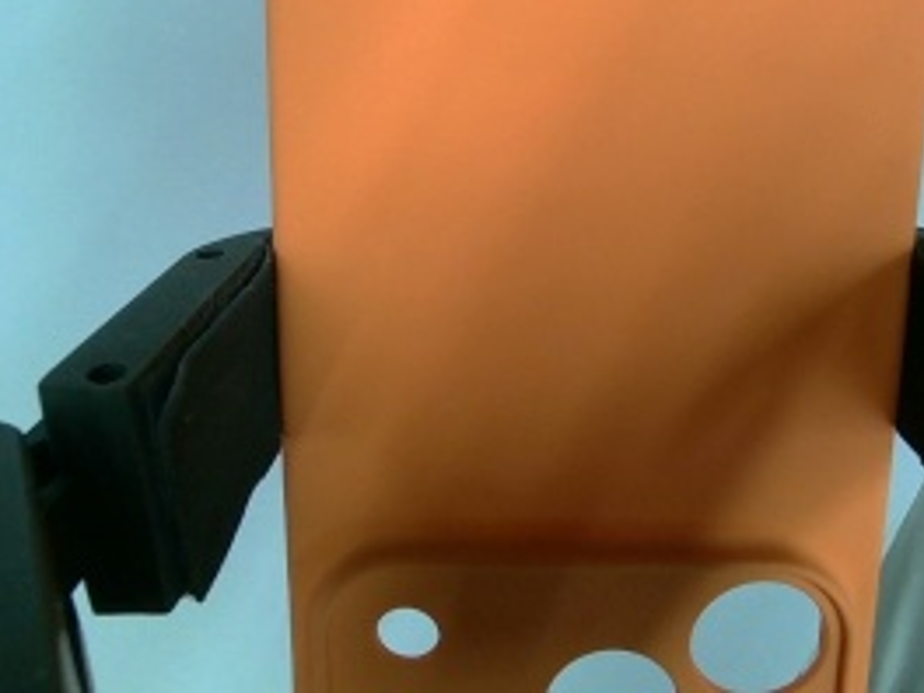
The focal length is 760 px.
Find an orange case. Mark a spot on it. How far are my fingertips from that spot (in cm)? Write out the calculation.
Where the fingertips would meet: pixel (606, 286), depth ≈ 11.2 cm
Orange case: pixel (603, 36), depth ≈ 7.8 cm
Ahead = object depth − fingertip depth = 7.8 − 11.2 = -3.4 cm
Right of the fingertips ≈ -0.3 cm
Down from the fingertips ≈ -2.6 cm
Straight-line distance = √(ahead² + right² + down²) = √((-3.4)² + (-0.3)² + (-2.6)²) = 4.3 cm
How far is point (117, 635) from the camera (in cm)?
18.4
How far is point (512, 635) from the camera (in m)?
0.087
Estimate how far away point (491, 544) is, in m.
0.085
